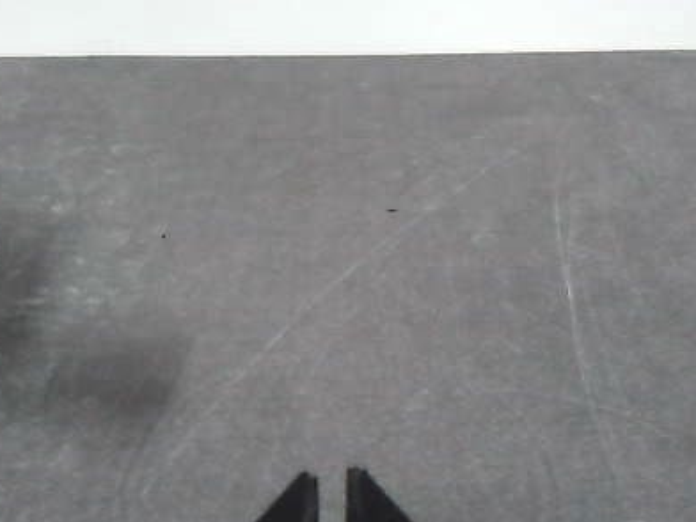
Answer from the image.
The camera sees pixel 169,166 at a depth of 50 centimeters.
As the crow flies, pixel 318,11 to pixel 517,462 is 50 centimeters.
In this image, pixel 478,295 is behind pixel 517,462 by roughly 10 centimeters.
